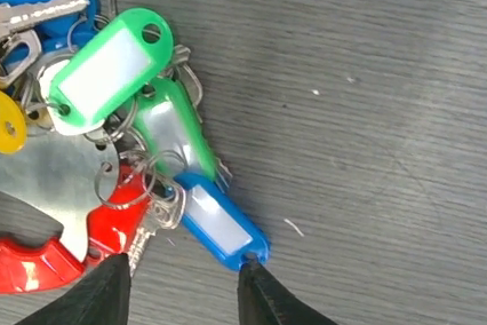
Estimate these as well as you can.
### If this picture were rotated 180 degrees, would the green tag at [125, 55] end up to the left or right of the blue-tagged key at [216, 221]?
Right

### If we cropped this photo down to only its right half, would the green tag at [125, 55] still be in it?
No

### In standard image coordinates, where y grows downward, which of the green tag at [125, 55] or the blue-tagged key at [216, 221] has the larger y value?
The blue-tagged key

